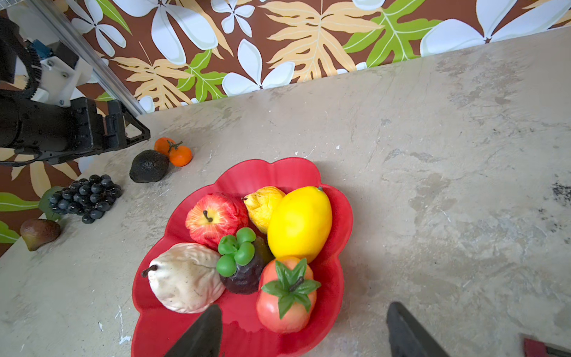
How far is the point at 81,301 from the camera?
0.372 metres

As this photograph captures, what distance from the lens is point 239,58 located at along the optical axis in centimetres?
61.6

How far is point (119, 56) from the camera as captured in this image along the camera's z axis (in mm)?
722

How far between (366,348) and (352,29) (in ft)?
1.718

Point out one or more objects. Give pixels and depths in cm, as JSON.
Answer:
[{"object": "pear", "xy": [39, 232], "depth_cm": 48.1}]

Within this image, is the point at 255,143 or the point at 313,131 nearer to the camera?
the point at 313,131

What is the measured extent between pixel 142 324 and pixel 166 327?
0.022m

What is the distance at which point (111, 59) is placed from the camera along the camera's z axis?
29.16 inches

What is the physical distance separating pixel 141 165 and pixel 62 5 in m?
0.521

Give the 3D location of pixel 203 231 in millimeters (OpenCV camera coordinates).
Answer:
(-90, 56, 274)

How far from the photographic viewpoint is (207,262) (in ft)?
0.846

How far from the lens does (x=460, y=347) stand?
0.584 ft

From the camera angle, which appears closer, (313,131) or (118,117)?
(118,117)

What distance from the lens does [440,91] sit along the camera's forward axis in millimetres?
370

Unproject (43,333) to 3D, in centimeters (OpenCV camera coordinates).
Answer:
(-34.1, 20.6, 35.9)

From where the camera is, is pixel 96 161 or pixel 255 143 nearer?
pixel 255 143

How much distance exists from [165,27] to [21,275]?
0.570 meters

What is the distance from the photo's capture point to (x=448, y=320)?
0.191 metres
